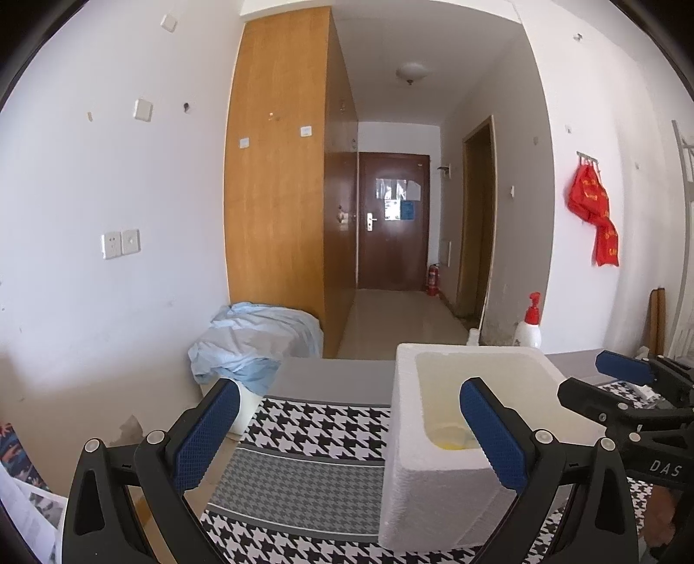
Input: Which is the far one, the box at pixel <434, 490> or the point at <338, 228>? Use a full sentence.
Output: As for the box at pixel <434, 490> and the point at <338, 228>, the farther away is the point at <338, 228>.
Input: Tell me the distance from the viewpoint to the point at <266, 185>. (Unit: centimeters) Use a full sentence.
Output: From where the picture was taken, the point at <266, 185> is about 129.7 centimeters away.
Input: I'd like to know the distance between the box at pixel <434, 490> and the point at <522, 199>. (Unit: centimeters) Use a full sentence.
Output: The distance of the box at pixel <434, 490> from the point at <522, 199> is about 186.1 centimeters.
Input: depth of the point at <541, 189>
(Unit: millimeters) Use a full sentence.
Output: From the viewpoint of this photo, the point at <541, 189> is 1170 millimeters away.
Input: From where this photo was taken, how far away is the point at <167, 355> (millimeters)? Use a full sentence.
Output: The estimated depth of the point at <167, 355> from the camera is 949 millimeters.
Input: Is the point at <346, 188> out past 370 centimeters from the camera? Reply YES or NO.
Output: NO
